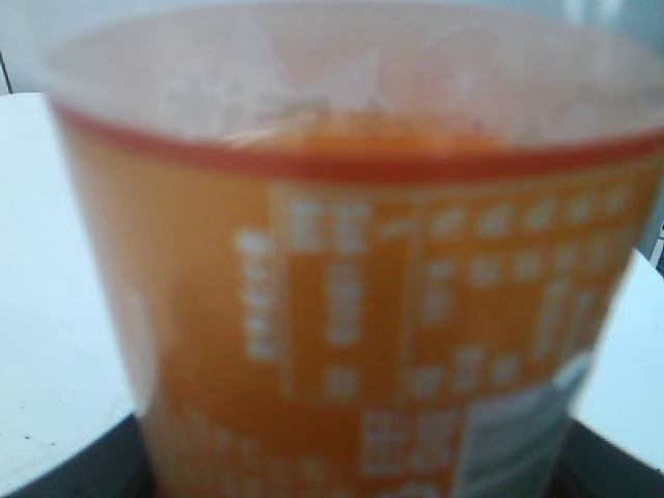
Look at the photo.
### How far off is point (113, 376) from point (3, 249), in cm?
Close to 9.4 centimeters.

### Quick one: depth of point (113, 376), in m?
Somewhere near 0.188 meters.

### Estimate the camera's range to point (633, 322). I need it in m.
Roughly 0.236 meters from the viewpoint.

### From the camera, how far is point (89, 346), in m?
I'd say 0.198 meters.

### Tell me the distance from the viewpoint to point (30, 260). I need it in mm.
The camera is 231 millimeters from point (30, 260).

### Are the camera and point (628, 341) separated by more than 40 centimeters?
no

